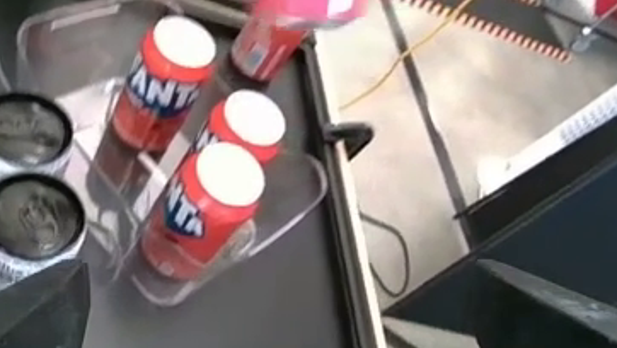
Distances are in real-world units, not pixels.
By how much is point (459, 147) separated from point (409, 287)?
0.829 metres

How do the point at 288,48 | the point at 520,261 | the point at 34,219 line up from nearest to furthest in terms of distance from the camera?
the point at 34,219, the point at 288,48, the point at 520,261

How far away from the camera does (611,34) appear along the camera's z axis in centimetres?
390.2

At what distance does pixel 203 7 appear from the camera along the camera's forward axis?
0.686 meters

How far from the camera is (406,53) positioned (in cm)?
262.2

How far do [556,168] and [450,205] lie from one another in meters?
0.448

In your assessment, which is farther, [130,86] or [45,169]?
[130,86]

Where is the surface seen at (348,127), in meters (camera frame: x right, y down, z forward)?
(0.045, -0.055, 0.672)

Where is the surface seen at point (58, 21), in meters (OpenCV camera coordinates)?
(-0.207, -0.127, 0.436)

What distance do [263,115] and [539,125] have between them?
8.942 feet

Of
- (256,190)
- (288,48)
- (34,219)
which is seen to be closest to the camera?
(34,219)

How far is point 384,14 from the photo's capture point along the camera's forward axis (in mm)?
2753

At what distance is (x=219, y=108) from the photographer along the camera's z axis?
1.485ft

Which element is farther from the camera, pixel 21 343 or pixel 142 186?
pixel 142 186

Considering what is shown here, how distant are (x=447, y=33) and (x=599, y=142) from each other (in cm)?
143.7

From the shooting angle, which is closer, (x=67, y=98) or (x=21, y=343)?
(x=21, y=343)

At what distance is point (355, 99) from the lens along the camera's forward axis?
223.8 centimetres

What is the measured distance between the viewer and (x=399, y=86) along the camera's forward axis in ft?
8.077

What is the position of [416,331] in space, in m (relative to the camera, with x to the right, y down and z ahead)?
(0.322, 0.481, 1.732)

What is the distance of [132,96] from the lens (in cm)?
47.9

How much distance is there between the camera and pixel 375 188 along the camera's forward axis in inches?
79.36

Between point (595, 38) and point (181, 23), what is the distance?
4.067 meters

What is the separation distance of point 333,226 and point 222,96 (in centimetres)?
19.3
